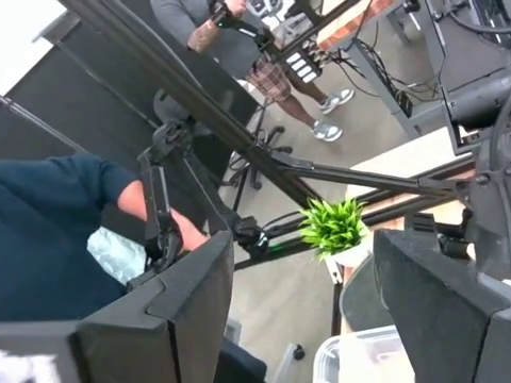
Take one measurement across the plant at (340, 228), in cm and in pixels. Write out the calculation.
Actual size ≈ 11.3 cm
Edges: (300, 230), (364, 228)
Size in the image = √((364 − 300)² + (230 − 228)²) = 64 px
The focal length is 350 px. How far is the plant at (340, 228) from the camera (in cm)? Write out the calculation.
Distance = focal length × actual size / size in the image = 350 × 11.3 / 64 = 61.8 cm
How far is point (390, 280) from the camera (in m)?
0.095
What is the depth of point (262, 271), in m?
2.283
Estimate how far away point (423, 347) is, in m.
0.079
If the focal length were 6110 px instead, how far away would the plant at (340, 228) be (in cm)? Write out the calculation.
Distance = focal length × actual size / size in the image = 6110 × 11.3 / 64 = 1078.8 cm
